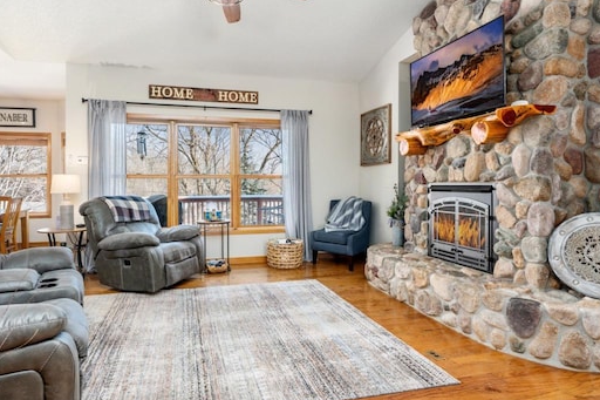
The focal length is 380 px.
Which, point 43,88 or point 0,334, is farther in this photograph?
point 43,88

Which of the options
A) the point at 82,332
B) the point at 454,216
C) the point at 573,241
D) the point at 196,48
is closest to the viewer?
the point at 82,332

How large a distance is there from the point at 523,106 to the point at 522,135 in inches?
10.6

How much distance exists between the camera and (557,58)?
281cm

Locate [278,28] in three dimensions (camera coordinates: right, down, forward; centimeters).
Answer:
(-25, -191, 432)

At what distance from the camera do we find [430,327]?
9.82ft

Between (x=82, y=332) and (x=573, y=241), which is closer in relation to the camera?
(x=82, y=332)

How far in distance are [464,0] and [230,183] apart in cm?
345

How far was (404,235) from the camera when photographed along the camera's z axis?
172 inches

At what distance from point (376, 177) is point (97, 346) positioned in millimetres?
3882

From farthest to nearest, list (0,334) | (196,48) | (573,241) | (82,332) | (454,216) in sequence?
(196,48), (454,216), (573,241), (82,332), (0,334)

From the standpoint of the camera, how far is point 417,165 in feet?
13.7

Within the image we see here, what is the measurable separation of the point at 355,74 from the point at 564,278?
374cm

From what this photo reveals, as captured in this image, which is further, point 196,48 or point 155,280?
point 196,48

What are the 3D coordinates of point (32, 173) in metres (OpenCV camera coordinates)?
(-4.45, -0.45, 6.07)

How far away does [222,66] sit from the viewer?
492cm

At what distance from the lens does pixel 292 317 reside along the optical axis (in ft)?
10.2

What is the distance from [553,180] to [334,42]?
115 inches

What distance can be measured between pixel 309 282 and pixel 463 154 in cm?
203

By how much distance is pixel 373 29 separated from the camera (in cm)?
450

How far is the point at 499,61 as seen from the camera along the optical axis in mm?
3017

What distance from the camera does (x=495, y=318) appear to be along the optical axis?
2.64 meters

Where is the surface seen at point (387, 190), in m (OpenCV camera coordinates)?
(1.10, -0.11, 4.95)
